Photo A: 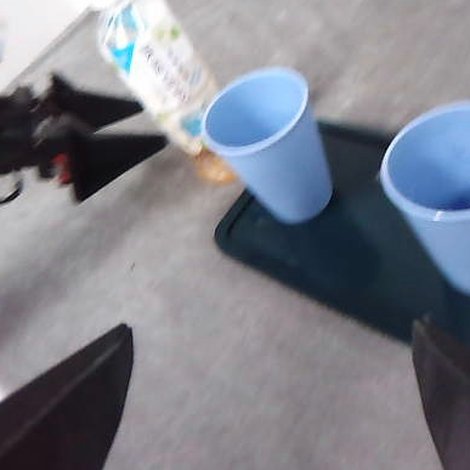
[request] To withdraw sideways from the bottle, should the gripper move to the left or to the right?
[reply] Right.
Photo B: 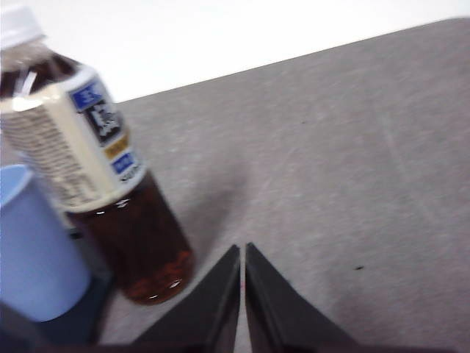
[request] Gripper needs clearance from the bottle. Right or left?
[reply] Right.
